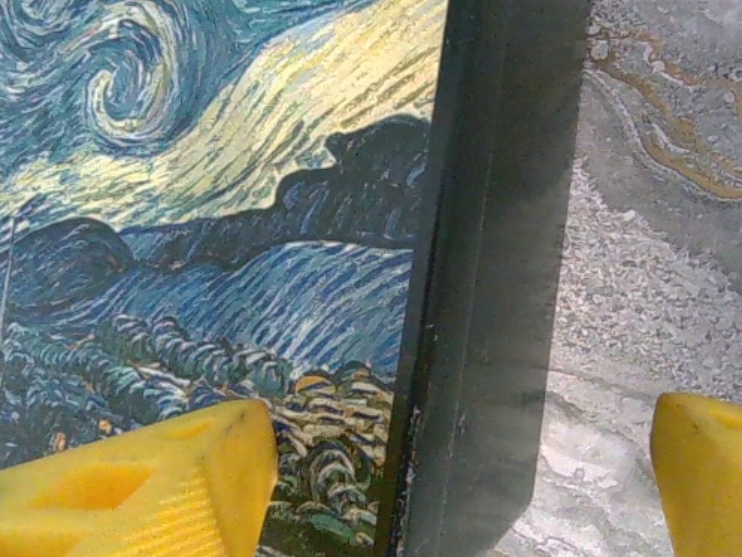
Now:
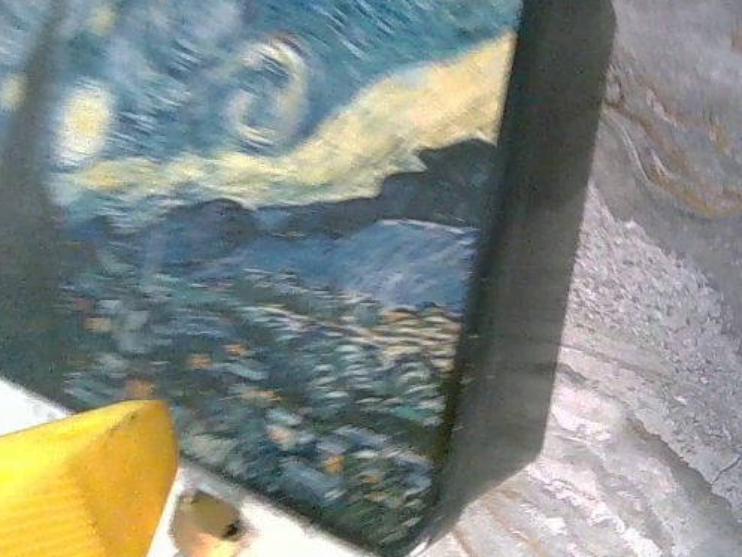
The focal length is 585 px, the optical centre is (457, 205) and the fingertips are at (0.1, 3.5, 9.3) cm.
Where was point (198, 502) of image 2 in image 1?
out of view
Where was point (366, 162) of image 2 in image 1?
[258, 157]
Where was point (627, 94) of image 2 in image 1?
[617, 49]
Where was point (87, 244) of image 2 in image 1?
out of view
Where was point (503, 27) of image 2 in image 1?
out of view
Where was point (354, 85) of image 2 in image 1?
[238, 50]
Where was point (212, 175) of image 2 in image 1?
[66, 186]
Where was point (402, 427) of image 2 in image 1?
[323, 547]
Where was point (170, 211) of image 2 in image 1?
[16, 236]
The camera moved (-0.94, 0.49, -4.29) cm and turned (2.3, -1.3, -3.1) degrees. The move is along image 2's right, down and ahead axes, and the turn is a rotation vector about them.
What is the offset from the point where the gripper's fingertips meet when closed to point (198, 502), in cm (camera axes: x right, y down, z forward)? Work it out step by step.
In image 1: out of view, so can't triangulate
Depth by eye ≈ 23.0 cm
Right of the camera ≈ -10.3 cm
Down from the camera ≈ 11.9 cm
From the fingertips = (right, down, depth) − fingertips = (-10.3, 11.9, 23.0) − (0.1, 3.5, 9.3) = (-10.4, 8.4, 13.7) cm
If I closed now, would that point be between the fingertips? no
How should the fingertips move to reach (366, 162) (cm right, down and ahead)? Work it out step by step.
In image 1: (258, 157)
Lens distortion: small
Without the rotation = (258, 157) rotated by (-2.3, 1.3, 3.1) degrees = (275, 171)
Shift in x = 275 − 366 = -91 px
Pixels from centre = 275 − 457 = -182 px
Depth = (focal length × move right − pixels from centre × move ahead) / shift = (585 × (-0.94) − (-182) × (-4.29)) / (-91) = (-549.9 − 780.78) / (-91) = -1330.68 / (-91) = 14.6 cm
Right of the camera = (x − centre x) × depth / focal length = (366 − 457) × 14.6 / 585 = -2.3 cm
Down from the camera = (y − centre y) × depth / focal length = (162 − 205) × 14.6 / 585 = -1.1 cm
From the fingertips = (right, down, depth) − fingertips = (-2.3, -1.1, 14.6) − (0.1, 3.5, 9.3) = (-2.4, -4.6, 5.3) cm
If I closed now, would that point be between the fingertips? no
